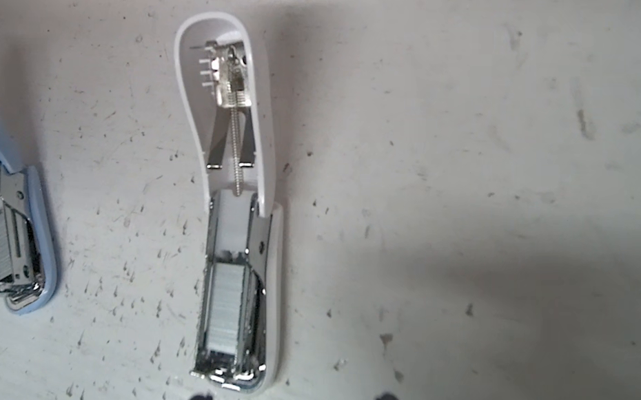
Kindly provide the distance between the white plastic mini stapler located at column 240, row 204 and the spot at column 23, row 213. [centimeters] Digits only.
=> 10.6
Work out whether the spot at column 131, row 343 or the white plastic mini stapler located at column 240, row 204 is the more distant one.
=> spot at column 131, row 343
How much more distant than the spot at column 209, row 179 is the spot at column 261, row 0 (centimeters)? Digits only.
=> 2.4
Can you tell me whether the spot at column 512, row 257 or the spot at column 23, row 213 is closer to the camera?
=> spot at column 512, row 257
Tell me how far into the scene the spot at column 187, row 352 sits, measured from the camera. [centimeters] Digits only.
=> 16.6
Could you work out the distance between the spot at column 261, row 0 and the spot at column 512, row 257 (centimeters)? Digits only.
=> 12.3
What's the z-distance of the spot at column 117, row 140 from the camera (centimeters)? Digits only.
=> 19.0
